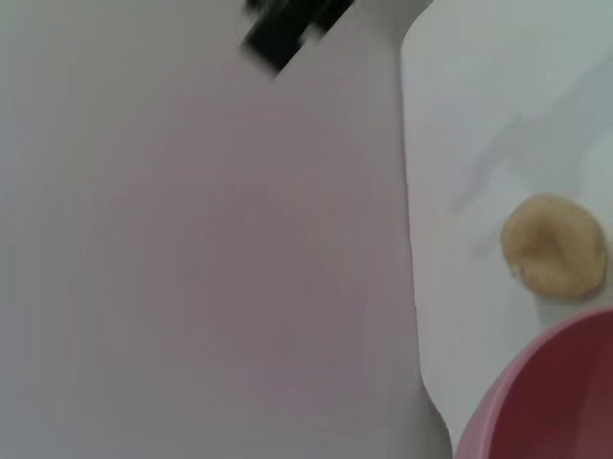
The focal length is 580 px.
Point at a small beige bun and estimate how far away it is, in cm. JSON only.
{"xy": [556, 245], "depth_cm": 32.4}
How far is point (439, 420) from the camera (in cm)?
43.4
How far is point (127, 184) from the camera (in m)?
0.380
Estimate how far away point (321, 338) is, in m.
0.410
